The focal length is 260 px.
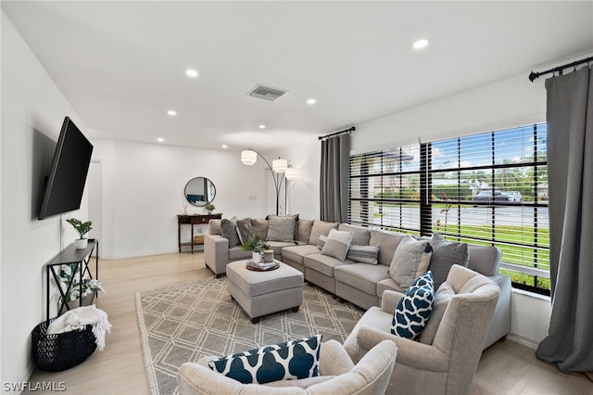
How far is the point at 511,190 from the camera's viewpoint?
106 inches

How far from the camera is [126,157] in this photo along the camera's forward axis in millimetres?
5664

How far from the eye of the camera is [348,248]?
12.1 ft

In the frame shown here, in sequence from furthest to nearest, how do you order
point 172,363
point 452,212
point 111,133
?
point 111,133 → point 452,212 → point 172,363

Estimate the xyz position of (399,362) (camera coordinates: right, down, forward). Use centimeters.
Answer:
(59, 93, 150)

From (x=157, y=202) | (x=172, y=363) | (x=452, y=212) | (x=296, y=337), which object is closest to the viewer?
(x=172, y=363)

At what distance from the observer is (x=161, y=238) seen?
6039mm

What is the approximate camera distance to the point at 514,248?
2672 mm

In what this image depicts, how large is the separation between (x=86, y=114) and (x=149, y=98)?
53.9 inches

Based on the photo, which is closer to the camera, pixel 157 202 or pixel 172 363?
pixel 172 363

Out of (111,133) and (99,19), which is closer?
(99,19)

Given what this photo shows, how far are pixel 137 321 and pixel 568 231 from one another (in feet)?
13.6

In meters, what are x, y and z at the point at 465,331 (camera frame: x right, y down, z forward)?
(0.89, 0.70, 1.39)

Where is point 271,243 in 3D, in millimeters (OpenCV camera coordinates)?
(-445, 831, 4781)

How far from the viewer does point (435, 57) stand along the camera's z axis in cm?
227

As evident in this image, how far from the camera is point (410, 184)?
12.2ft

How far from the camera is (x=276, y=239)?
196 inches

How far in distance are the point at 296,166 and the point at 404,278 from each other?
3774mm

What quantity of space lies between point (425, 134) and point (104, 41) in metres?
3.46

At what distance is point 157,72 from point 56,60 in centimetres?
80

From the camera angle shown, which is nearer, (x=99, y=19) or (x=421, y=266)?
(x=99, y=19)

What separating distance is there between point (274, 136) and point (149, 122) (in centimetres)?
219

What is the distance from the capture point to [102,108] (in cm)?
354
